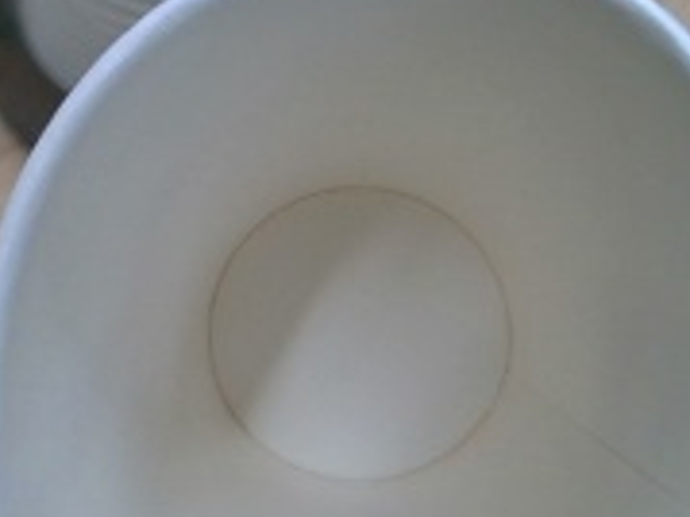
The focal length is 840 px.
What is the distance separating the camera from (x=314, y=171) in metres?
0.12

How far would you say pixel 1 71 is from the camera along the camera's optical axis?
0.22 m

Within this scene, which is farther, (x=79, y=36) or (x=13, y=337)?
(x=79, y=36)

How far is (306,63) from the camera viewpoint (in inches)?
3.47

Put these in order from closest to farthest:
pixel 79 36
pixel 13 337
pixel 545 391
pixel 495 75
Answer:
pixel 13 337, pixel 495 75, pixel 545 391, pixel 79 36

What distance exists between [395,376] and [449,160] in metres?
0.04

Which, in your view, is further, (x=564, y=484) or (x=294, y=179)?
(x=294, y=179)

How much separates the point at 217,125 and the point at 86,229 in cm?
1.9

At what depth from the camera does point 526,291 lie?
121mm

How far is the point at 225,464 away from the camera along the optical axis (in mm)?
121

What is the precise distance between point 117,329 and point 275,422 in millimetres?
51

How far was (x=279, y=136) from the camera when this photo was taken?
100 millimetres

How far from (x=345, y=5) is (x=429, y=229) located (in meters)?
0.06

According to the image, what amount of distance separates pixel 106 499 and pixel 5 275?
3.1 cm

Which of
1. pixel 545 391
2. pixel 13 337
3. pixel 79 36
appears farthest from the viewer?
pixel 79 36

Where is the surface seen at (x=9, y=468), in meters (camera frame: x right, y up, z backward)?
(-0.030, -0.019, -0.070)

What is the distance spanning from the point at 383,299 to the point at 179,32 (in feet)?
0.23

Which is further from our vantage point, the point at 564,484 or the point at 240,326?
the point at 240,326

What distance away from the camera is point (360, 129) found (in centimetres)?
10.6

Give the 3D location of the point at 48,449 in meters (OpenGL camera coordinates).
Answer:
(-0.029, -0.018, -0.077)

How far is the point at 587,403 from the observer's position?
10.4 centimetres

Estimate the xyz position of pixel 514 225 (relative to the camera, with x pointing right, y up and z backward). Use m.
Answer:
(0.022, 0.004, -0.115)

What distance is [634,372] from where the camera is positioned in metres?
0.10
